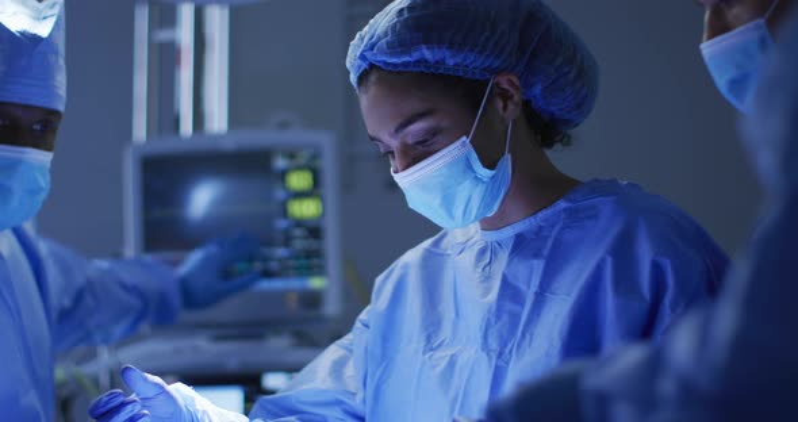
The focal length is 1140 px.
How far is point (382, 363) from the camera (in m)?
1.269
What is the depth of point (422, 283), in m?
1.283
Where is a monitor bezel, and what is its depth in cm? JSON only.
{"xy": [227, 144], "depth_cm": 187.7}
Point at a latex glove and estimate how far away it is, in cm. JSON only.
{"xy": [213, 271], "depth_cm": 187.5}
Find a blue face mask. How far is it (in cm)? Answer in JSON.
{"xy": [457, 183], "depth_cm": 122.0}
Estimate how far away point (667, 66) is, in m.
1.725
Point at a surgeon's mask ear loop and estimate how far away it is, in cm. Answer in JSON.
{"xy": [480, 111], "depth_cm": 122.5}
